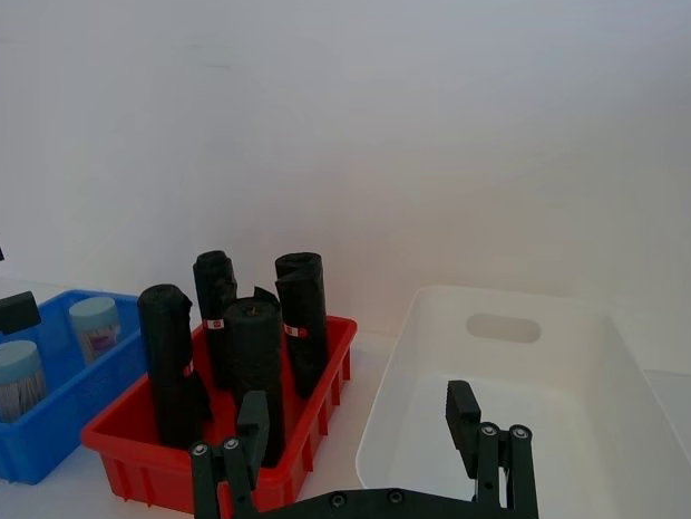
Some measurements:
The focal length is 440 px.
Is the surface at (342, 345) more remote from the camera than the surface at (21, 159)?
Answer:
No.
the camera and the surface at (511, 128) less than 0.2 m apart?
Answer:
No.
Could you work out the distance between the surface at (342, 345) and the surface at (508, 336)?
Answer:
About 0.182 m.
distance camera the surface at (636, 153)
Answer:
About 0.444 m.
From where this photo was taken, how far away is the surface at (498, 319)?
Answer:
About 0.477 m.
What's the distance to the surface at (546, 181) from the camera position?
Answer:
About 0.480 m.
How far does the camera sit from the surface at (508, 336)?
Answer:
About 0.478 m.
